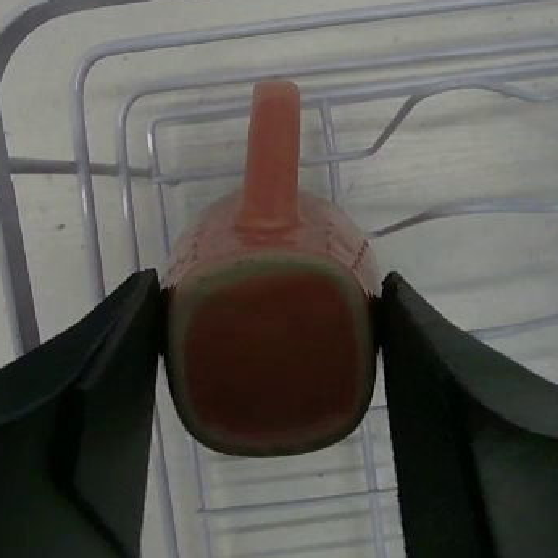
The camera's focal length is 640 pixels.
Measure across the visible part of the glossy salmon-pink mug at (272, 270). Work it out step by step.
Physical size ≈ 9.2 cm
Edges: (272, 81), (272, 455)
Size in pixels = 455 − 81 = 374 px
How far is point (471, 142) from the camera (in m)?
0.24
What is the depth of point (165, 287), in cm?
13.3
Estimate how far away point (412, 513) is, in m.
0.10
